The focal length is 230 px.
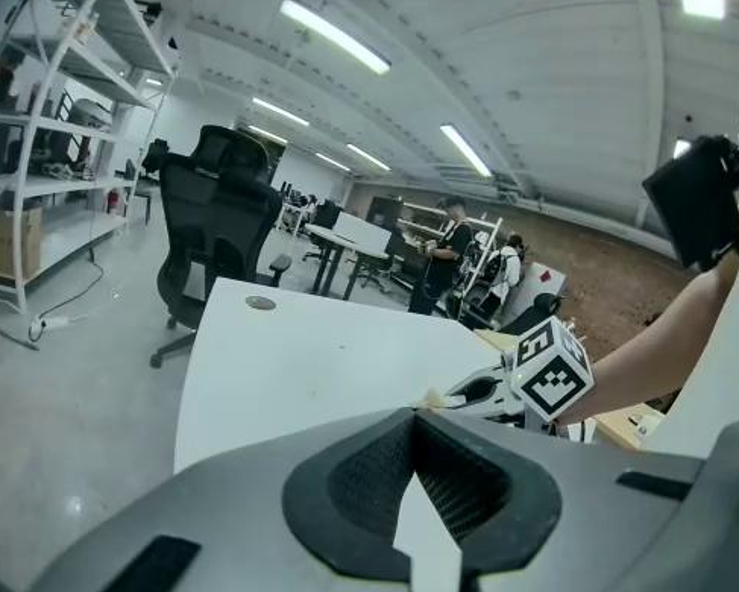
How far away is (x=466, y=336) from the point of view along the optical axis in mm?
719

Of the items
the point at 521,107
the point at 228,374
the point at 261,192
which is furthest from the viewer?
the point at 521,107

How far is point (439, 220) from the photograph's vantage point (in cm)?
460.0

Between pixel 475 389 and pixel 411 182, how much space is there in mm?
5553

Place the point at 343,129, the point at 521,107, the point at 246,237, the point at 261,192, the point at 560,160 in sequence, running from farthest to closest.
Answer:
the point at 343,129
the point at 560,160
the point at 521,107
the point at 246,237
the point at 261,192

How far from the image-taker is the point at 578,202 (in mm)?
2730

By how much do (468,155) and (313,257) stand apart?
3.067 meters

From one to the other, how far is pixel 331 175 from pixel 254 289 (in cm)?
611.7

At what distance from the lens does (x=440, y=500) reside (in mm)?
76

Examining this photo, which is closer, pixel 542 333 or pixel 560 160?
pixel 542 333

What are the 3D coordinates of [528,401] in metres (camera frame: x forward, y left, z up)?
(0.182, -0.156, -0.107)

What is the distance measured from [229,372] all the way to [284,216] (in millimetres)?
6324

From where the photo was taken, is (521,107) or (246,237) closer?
(246,237)

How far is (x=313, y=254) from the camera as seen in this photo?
164.98 inches

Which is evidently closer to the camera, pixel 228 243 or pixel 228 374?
pixel 228 374

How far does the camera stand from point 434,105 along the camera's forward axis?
255.6cm

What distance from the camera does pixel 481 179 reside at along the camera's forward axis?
12.327 feet

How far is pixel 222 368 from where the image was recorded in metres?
0.246

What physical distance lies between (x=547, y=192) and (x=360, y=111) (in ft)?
11.639

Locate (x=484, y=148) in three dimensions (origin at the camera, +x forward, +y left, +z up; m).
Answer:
(2.948, -1.731, 2.368)

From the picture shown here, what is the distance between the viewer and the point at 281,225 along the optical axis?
5872mm

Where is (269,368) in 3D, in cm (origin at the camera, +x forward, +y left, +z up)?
(28.0, 12.9, -9.0)

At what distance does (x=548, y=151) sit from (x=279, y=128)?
18.723 feet
